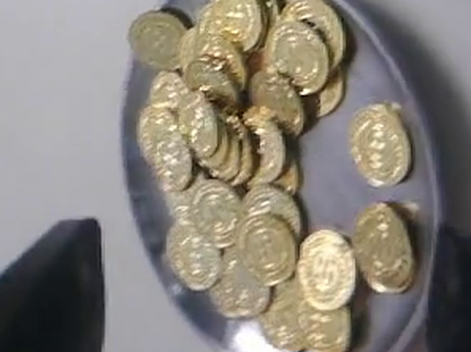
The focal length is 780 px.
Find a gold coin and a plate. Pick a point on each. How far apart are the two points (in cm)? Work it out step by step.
Gold coin: at (327, 273), depth ≈ 34.3 cm
Plate: at (335, 192), depth ≈ 34.6 cm
Difference across the image ≈ 3.5 cm
Depth difference = 34.6 - 34.3 = 0.3 cm
Distance = √(difference across the image² + depth difference²) = √(3.5² + 0.3²) = 3.5 cm
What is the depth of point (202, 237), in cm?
40.1
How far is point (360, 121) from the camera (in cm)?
32.7
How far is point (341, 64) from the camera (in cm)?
33.3
